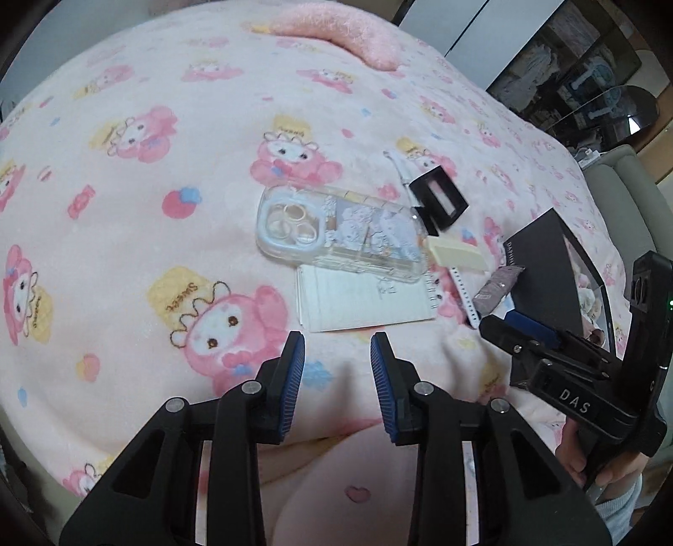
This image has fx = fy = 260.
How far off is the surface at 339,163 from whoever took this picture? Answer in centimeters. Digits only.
25.1
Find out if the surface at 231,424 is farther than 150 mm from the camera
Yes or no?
No.
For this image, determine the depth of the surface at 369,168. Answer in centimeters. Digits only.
27.0
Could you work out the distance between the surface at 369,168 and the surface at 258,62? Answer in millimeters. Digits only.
258
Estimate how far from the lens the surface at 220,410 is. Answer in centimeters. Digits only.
6.5
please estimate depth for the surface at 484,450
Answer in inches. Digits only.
2.2
